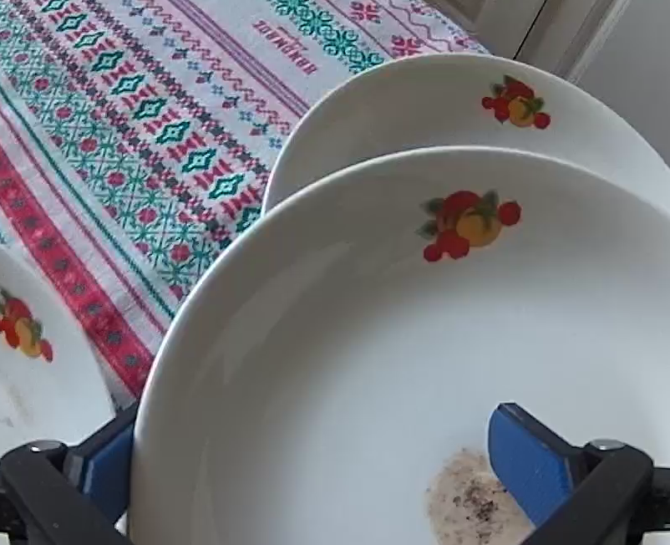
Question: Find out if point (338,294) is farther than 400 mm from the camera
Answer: No

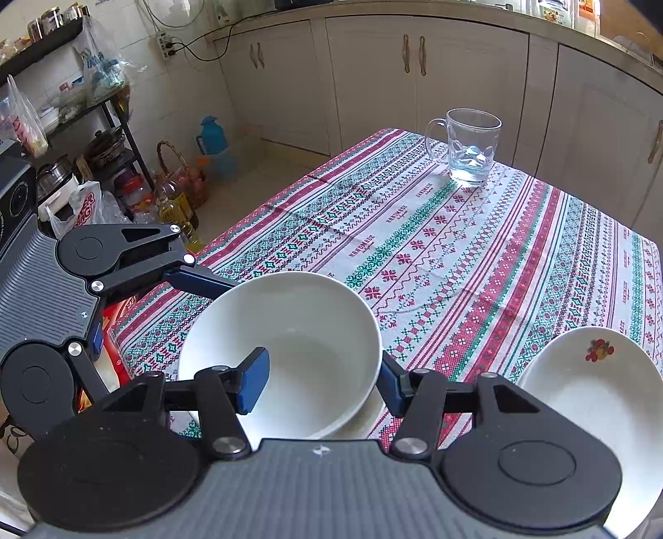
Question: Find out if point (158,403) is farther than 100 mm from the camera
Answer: No

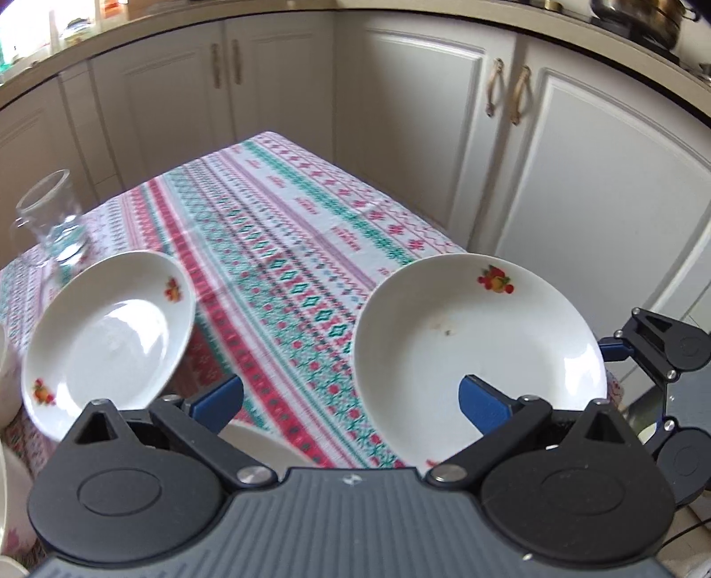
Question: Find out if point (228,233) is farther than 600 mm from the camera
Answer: No

